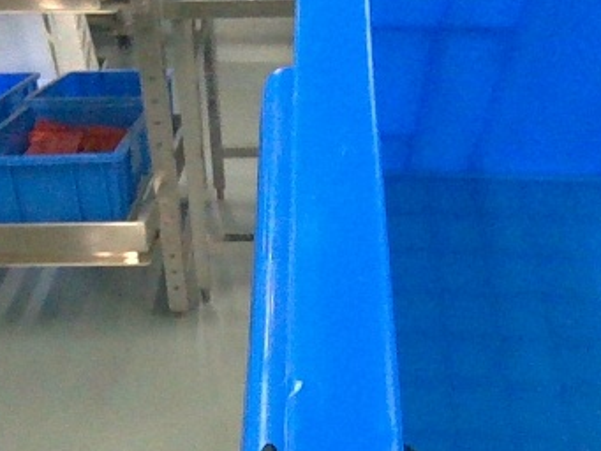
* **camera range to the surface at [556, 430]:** 0.26 m
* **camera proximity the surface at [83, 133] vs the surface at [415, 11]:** The surface at [415, 11]
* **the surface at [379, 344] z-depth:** 0.10 m
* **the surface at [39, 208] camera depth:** 1.47 m
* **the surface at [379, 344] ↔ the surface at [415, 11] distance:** 0.19 m
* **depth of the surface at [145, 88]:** 1.45 m
